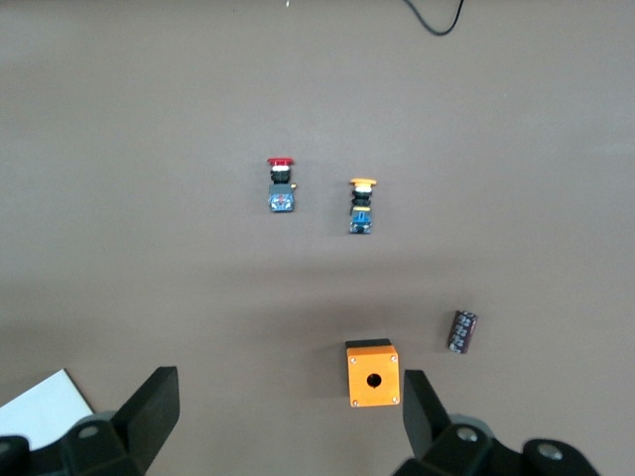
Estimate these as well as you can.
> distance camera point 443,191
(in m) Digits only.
0.588
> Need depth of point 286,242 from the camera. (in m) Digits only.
0.595
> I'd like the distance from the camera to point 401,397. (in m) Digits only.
0.615
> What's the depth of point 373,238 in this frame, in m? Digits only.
0.595
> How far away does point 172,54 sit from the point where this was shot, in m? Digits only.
0.564
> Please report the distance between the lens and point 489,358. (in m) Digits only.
0.617
